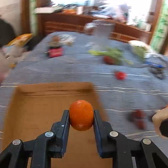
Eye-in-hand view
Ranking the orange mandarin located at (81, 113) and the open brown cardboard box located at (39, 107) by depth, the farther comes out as the open brown cardboard box.
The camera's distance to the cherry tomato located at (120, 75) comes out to 35.8 cm.
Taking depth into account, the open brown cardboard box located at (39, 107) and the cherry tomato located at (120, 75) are 27.2 cm apart.
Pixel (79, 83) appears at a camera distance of 27.6 cm.
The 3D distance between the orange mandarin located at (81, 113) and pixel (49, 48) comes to 35.5 cm.
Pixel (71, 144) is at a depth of 19.5 cm.
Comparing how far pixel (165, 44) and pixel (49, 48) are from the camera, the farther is pixel (165, 44).
